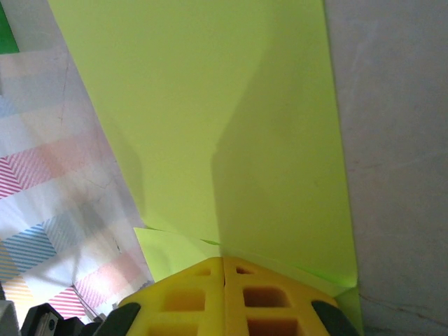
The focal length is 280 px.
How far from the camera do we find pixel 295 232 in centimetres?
6.4

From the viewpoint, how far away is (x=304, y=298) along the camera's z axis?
0.211 ft

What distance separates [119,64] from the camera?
0.091 meters

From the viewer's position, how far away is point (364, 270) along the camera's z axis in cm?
5.5

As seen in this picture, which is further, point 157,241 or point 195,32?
point 157,241

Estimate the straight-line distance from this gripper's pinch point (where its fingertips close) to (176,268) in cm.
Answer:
3.9

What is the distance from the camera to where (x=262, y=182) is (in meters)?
0.066

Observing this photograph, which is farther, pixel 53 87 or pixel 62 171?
pixel 62 171

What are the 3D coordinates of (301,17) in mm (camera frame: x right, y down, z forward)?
(13, -25, 44)

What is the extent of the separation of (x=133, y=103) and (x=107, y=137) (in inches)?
1.43

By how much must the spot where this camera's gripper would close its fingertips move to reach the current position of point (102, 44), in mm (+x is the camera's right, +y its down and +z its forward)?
(-42, -77, 0)

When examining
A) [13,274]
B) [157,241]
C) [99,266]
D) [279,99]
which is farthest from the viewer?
[13,274]

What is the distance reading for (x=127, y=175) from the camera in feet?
0.405

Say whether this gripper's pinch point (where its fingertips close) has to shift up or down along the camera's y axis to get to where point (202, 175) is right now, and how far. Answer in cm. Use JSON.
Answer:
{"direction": "up", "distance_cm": 3.3}

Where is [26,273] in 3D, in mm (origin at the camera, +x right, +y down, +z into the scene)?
(-449, 243, 628)

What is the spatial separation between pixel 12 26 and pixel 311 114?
0.190 m

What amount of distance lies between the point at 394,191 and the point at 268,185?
0.026 m

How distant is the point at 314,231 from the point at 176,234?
64 millimetres

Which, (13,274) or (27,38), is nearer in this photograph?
(27,38)

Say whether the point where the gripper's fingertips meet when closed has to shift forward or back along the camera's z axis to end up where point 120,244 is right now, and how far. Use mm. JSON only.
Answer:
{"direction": "forward", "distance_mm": 90}

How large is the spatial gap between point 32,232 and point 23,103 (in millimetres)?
547

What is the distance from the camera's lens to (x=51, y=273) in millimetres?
658

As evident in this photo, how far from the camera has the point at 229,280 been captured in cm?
7.3

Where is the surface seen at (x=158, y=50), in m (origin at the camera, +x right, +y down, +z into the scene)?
(-0.017, -0.032, 0.073)

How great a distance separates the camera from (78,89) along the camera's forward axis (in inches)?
4.96

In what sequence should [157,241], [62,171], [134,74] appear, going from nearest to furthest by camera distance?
[134,74], [157,241], [62,171]
